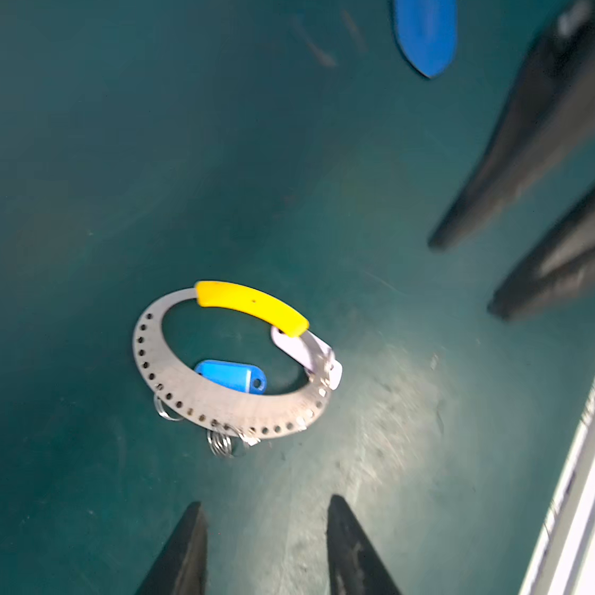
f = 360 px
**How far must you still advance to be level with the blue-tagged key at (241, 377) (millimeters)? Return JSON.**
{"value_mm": 125}

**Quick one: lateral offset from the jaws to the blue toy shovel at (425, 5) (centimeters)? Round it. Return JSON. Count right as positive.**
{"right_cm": 15}

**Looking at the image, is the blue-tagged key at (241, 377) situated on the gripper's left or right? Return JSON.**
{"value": "left"}

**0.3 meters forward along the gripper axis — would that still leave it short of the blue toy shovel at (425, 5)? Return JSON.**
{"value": true}

